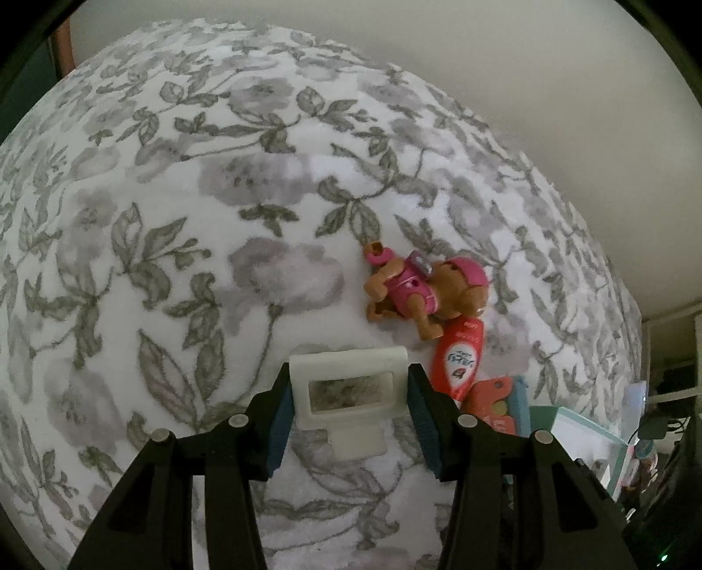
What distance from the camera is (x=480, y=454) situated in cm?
6.0

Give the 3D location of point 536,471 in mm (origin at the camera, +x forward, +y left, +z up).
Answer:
(51, -52, -48)

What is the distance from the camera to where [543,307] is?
0.202m

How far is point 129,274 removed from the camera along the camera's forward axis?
0.121 meters

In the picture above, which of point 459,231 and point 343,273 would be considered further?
point 459,231

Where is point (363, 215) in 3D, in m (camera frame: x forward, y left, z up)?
(0.172, -0.008, 0.057)

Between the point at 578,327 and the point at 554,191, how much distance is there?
0.198 m

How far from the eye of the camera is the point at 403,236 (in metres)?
0.176

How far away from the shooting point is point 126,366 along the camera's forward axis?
109 millimetres

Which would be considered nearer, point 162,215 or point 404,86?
point 162,215

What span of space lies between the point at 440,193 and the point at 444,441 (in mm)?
172

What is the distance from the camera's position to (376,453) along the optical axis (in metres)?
0.108

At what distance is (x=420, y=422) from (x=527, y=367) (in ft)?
0.490

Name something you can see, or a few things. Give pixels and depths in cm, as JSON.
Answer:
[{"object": "red tube", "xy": [459, 357], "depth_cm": 14.6}, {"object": "floral blanket", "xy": [175, 219], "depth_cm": 13.7}, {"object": "orange-and-blue packet", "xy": [500, 397], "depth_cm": 14.3}]

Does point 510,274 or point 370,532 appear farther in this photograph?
point 510,274

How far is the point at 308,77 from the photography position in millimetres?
204

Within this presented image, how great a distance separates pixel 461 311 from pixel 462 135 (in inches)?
8.62

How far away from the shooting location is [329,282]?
0.507 feet
